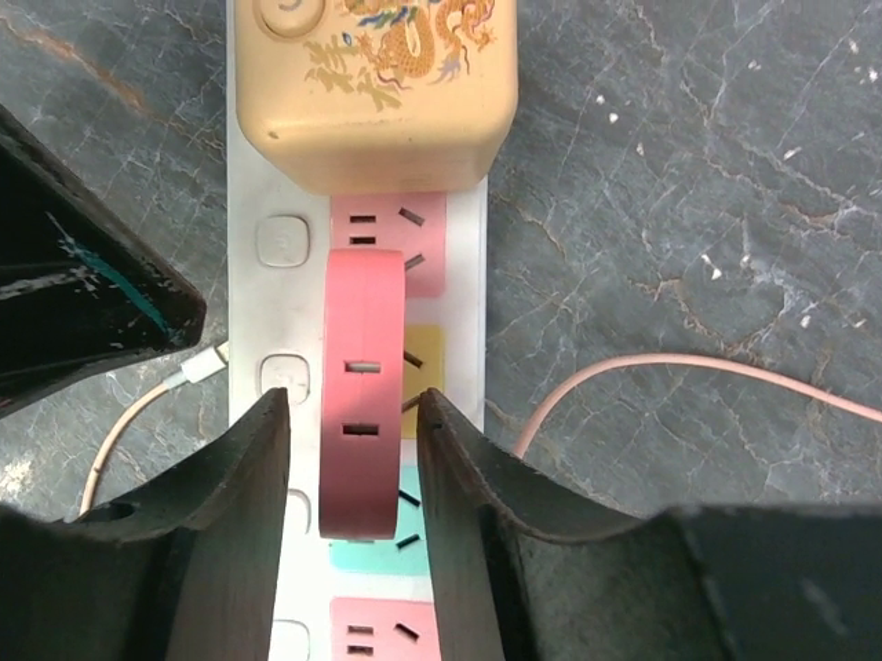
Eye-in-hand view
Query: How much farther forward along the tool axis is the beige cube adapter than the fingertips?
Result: ~2.9 cm.
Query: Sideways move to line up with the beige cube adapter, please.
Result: Right 0.5 cm.
